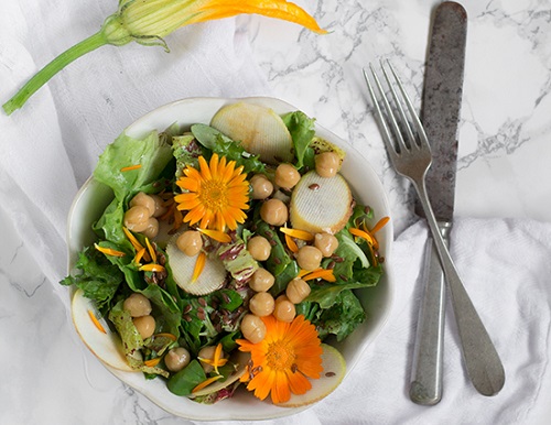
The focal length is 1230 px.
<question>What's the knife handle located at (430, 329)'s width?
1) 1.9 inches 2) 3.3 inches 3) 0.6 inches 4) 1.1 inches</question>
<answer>3</answer>
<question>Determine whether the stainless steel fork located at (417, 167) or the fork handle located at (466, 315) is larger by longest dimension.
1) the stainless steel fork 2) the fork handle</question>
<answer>1</answer>
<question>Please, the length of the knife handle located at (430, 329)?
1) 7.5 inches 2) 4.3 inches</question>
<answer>2</answer>
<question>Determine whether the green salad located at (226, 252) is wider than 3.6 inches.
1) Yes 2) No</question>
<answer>1</answer>
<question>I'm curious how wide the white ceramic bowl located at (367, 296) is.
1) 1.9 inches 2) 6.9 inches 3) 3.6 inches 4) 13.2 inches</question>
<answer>2</answer>
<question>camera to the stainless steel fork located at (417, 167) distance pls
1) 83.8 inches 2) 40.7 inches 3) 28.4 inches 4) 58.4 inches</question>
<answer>3</answer>
